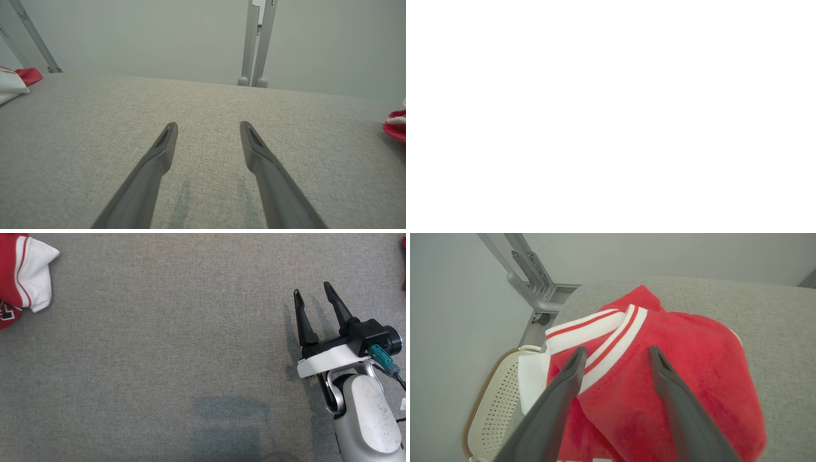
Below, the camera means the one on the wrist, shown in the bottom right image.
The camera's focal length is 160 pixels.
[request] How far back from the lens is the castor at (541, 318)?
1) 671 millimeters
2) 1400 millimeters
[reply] 1)
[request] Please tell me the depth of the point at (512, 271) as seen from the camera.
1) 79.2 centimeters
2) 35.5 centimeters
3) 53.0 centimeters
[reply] 3)
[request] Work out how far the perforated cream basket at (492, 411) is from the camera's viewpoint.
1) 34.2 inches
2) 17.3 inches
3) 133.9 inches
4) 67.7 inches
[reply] 2)
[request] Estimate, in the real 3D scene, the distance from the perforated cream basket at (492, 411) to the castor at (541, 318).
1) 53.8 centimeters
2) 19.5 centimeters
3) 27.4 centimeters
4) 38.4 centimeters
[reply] 4)
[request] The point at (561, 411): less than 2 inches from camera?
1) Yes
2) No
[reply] 2)
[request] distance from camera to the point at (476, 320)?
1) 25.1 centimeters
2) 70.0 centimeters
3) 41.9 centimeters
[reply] 3)
